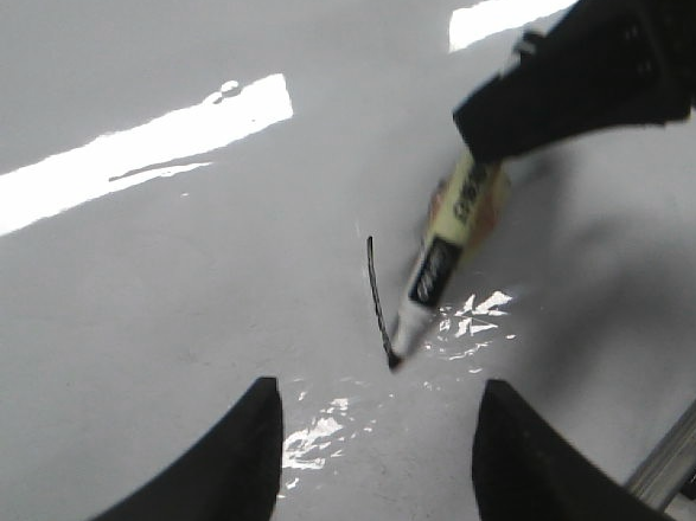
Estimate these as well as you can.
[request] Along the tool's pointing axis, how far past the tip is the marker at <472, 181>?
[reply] 0.11 meters
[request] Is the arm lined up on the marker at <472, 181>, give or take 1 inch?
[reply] no
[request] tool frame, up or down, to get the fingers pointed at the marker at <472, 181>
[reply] up
